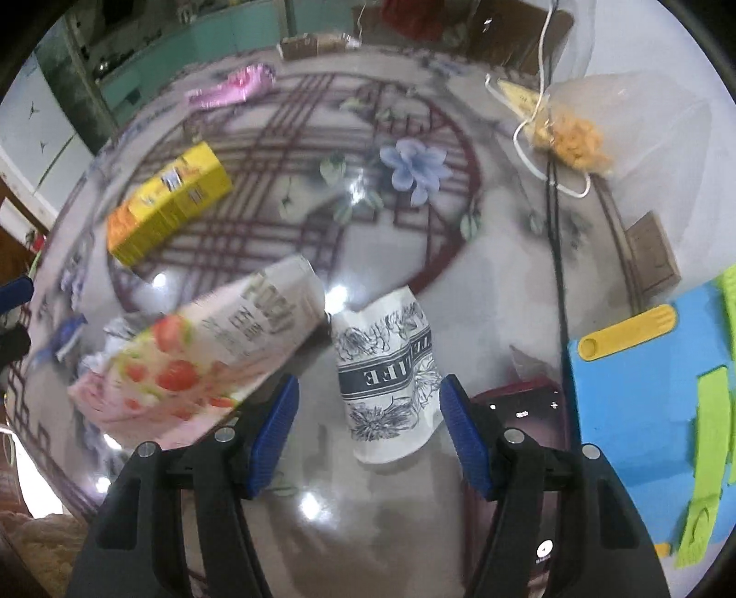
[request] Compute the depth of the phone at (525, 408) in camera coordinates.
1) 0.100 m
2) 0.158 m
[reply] 2) 0.158 m
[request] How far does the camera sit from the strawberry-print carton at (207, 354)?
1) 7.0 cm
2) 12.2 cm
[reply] 2) 12.2 cm
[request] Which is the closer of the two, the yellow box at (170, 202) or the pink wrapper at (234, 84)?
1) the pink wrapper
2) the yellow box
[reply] 2) the yellow box
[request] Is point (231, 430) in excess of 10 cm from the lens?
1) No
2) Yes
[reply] 1) No
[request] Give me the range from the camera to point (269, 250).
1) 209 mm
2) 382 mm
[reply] 1) 209 mm
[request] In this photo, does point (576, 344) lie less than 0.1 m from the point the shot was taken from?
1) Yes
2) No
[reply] 2) No
